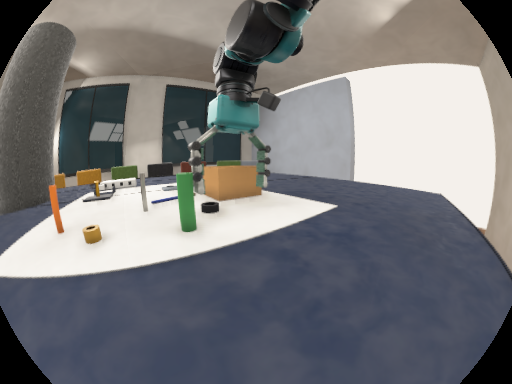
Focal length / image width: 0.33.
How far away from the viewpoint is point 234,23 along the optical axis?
15.4 centimetres

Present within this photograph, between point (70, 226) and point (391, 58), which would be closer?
point (70, 226)

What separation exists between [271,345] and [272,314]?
0.028 m

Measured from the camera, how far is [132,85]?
212.7cm

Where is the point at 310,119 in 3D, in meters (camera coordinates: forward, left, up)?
(2.633, -0.944, 1.255)

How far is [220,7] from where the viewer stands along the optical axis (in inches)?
40.46

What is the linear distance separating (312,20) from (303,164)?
233.3 centimetres

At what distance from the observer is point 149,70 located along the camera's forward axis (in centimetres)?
210.2

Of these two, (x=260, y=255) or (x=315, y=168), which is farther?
(x=315, y=168)

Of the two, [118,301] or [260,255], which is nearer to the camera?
[118,301]

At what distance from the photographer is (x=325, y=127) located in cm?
243.3

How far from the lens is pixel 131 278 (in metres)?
0.121

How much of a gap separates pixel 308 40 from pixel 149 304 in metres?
2.848

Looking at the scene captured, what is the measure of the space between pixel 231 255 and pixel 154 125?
131.17 inches

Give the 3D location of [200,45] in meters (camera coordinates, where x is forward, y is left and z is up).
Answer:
(1.744, 0.827, 2.183)

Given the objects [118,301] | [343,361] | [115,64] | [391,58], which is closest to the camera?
[343,361]

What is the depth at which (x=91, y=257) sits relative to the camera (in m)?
0.128

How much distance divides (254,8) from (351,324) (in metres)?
0.325

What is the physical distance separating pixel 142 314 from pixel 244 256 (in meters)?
0.128

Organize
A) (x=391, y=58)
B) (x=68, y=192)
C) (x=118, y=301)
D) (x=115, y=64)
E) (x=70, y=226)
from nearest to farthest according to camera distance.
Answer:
(x=118, y=301) < (x=70, y=226) < (x=68, y=192) < (x=391, y=58) < (x=115, y=64)

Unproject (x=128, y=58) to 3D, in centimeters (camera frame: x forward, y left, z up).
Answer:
(153.2, 205.2, 214.9)

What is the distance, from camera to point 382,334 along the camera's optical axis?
62 mm

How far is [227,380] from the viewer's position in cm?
4.8
